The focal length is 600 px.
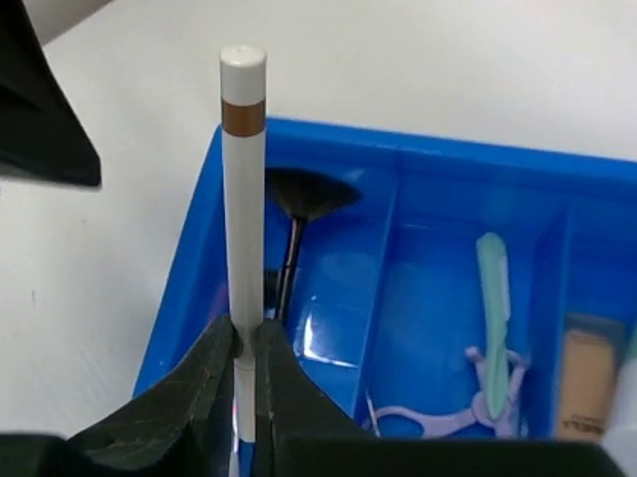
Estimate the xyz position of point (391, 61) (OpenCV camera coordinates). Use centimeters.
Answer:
(4.8, -11.7, 40.4)

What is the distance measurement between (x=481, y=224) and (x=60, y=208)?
26.2 centimetres

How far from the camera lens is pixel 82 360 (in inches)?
13.36

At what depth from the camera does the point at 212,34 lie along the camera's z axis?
0.426m

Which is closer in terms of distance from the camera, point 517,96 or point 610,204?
point 610,204

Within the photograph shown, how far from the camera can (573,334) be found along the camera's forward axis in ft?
0.971

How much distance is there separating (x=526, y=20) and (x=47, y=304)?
359 millimetres

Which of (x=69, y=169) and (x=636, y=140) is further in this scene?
(x=636, y=140)

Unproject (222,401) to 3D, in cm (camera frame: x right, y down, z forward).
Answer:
(-1.6, 2.7, 9.7)

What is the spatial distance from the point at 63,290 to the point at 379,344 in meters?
0.195

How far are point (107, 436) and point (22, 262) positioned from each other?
0.336 metres

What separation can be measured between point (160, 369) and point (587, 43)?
334 mm

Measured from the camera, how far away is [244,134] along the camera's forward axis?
0.101 m

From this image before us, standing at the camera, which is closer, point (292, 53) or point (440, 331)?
point (440, 331)

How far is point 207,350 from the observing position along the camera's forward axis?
0.115m

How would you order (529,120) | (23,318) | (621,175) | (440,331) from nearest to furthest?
(621,175) → (440,331) → (23,318) → (529,120)

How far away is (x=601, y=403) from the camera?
0.278 meters

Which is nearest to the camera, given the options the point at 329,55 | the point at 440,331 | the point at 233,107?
the point at 233,107

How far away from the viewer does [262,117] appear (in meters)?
0.101

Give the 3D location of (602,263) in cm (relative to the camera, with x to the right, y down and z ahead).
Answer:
(15.1, 1.4, 33.0)

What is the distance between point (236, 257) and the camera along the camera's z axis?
123mm

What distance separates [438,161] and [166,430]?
231 millimetres

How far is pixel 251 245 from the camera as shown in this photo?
0.120 meters
